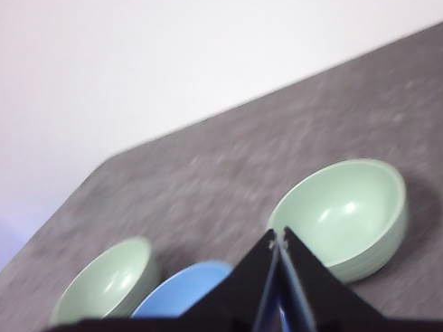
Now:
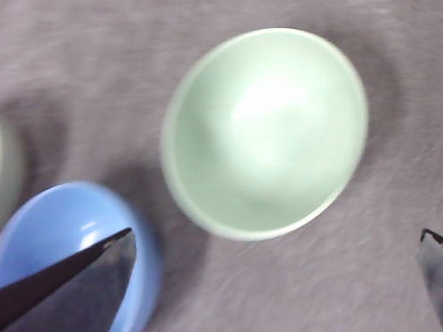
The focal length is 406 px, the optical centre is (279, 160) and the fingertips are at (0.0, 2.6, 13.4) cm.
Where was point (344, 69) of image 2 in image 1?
[387, 169]
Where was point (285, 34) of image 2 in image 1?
[345, 165]
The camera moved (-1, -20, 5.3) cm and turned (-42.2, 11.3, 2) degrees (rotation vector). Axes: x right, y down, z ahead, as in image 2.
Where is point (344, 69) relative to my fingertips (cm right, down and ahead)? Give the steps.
In image 1: (387, 169)
Lens distortion: small
With the camera's turn undone = (387, 169) rotated by (42.2, -11.3, -2) degrees = (315, -190)
Parallax in y = -190 - 69 = -259 px
Pixels from centre = -190 - 160 = -350 px
Depth = (focal length × move down - pixels from centre × move ahead) / parallax = (406 × (-20) - (-350) × 5.3) / (-259) = (-8120 - (-1855)) / (-259) = -6265 / (-259) = 24.2 cm
Right of the camera = (x - centre x) × depth / focal length = (344 - 279) × 24.2 / 406 = 3.9 cm
Down from the camera = (y - centre y) × depth / focal length = (69 - 160) × 24.2 / 406 = -5.4 cm
Offset = (right, down, depth) - fingertips = (3.9, -5.4, 24.2) - (0.0, 2.6, 13.4) = (3.9, -8.0, 10.8) cm
Would closing now pinch that exact spot? no
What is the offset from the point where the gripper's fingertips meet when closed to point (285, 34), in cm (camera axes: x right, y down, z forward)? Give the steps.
In image 1: (345, 165)
Lens distortion: small
With the camera's turn undone = (345, 165) rotated by (42.2, -11.3, -2) degrees = (262, -199)
Parallax in y = -199 - 34 = -233 px
Pixels from centre = -199 - 160 = -359 px
Depth = (focal length × move down - pixels from centre × move ahead) / parallax = (406 × (-20) - (-359) × 5.3) / (-233) = (-8120 - (-1902.7)) / (-233) = -6217.3 / (-233) = 26.7 cm
Right of the camera = (x - centre x) × depth / focal length = (285 - 279) × 26.7 / 406 = 0.4 cm
Down from the camera = (y - centre y) × depth / focal length = (34 - 160) × 26.7 / 406 = -8.3 cm
Offset = (right, down, depth) - fingertips = (0.4, -8.3, 26.7) - (0.0, 2.6, 13.4) = (0.4, -10.9, 13.3) cm
Would closing now pinch that exact spot? no
